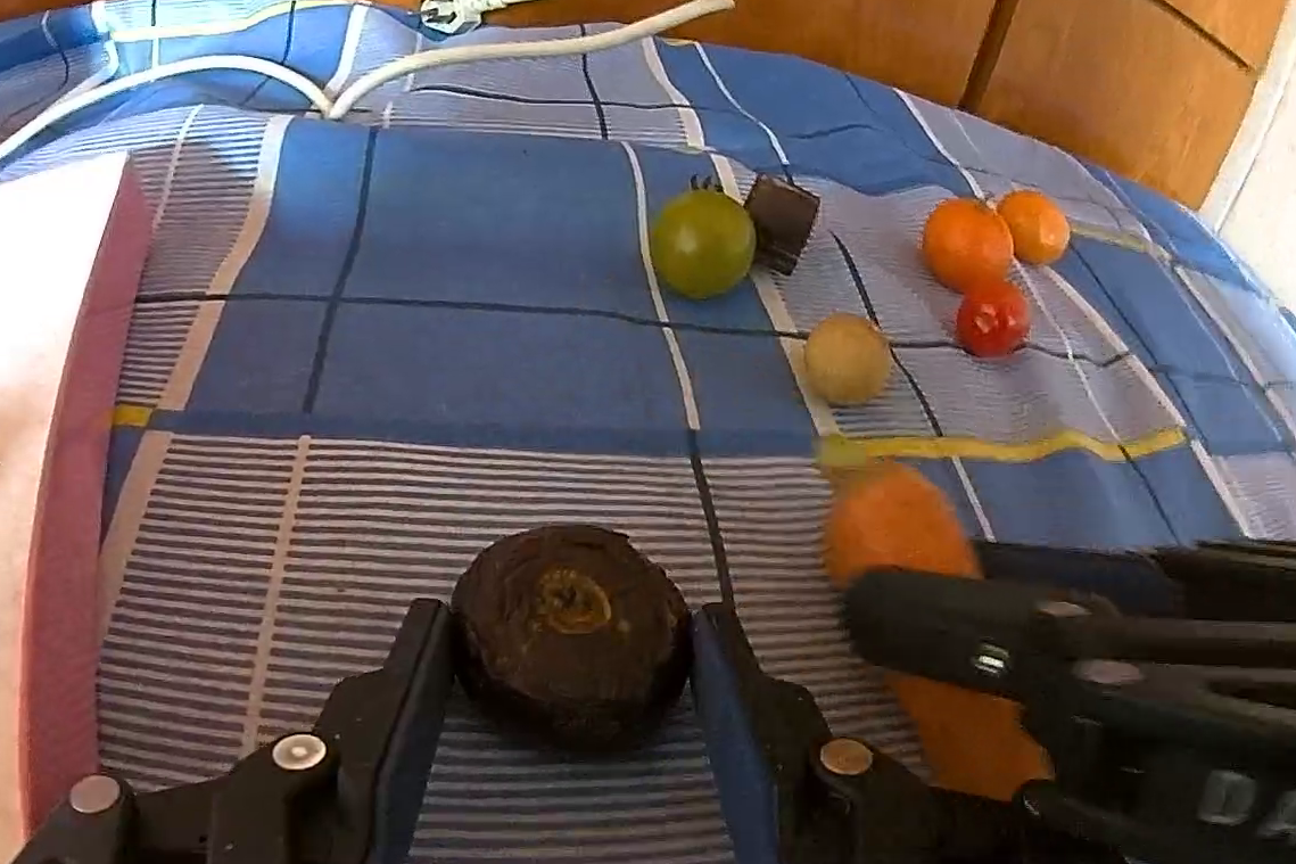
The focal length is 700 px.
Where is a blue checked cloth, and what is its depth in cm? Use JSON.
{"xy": [406, 339], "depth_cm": 18.1}
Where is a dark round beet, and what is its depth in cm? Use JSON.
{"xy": [571, 632], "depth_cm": 11.1}
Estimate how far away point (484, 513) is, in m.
0.148
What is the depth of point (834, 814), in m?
0.068
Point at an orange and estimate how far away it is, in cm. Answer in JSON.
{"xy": [963, 237], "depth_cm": 22.6}
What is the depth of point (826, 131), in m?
0.314
